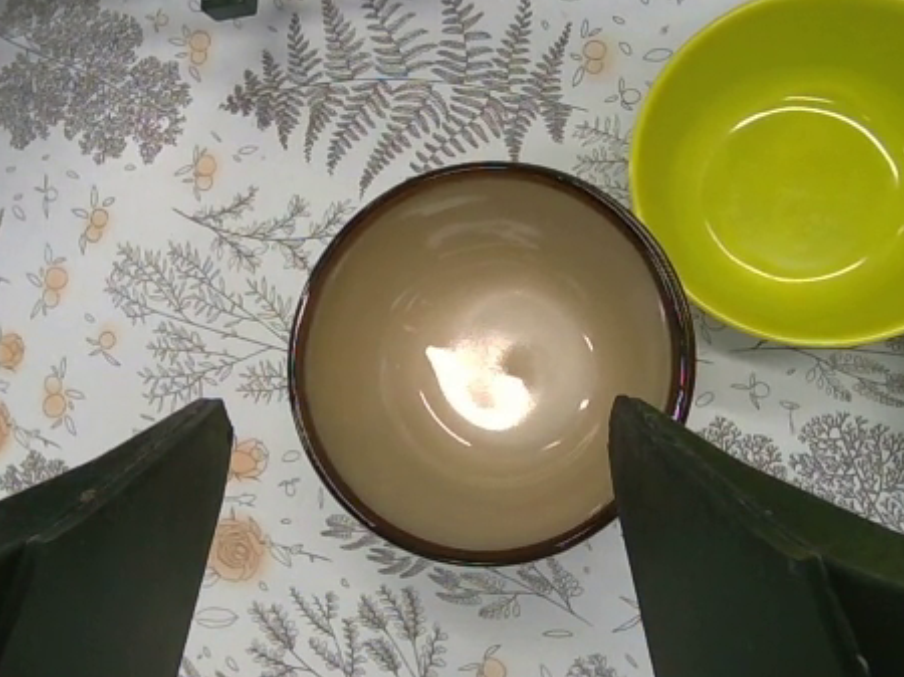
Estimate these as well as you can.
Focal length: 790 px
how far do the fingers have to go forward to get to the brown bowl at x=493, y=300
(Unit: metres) ~0.097 metres
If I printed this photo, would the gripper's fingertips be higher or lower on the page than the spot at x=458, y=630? Higher
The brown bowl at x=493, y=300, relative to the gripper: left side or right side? Right
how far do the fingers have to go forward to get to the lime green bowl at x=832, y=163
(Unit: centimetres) ~13.7 centimetres
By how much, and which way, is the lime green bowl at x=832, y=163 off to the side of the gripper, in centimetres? 14.4 centimetres right
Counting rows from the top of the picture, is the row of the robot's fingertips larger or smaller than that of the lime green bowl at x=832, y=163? Larger
